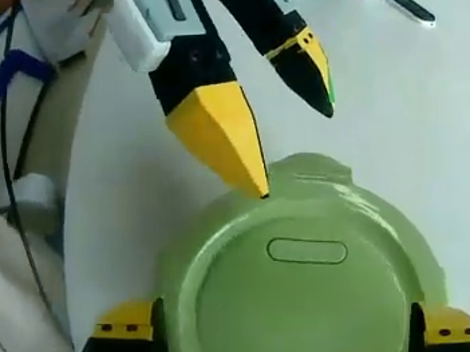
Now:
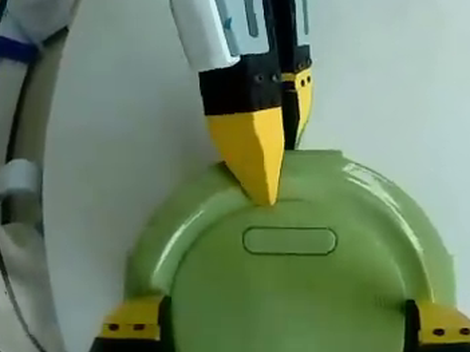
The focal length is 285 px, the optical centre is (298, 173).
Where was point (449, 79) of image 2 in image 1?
[449, 125]
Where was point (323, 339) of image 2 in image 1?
[340, 338]
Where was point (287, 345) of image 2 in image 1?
[308, 344]
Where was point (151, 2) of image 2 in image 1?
hidden
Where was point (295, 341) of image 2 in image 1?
[315, 340]
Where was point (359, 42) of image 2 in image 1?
[369, 91]
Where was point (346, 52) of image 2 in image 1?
[357, 101]
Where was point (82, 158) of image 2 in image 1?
[110, 180]
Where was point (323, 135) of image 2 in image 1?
hidden
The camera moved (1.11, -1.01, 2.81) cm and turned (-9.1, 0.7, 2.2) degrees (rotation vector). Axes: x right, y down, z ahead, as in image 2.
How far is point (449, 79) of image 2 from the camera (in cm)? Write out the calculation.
In image 1: (449, 125)
Lens distortion: too large to triangulate
Depth by eye ~ 26.1 cm
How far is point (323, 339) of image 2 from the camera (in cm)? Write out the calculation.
In image 1: (340, 338)
Lens distortion: too large to triangulate
Depth by eye ~ 10.7 cm
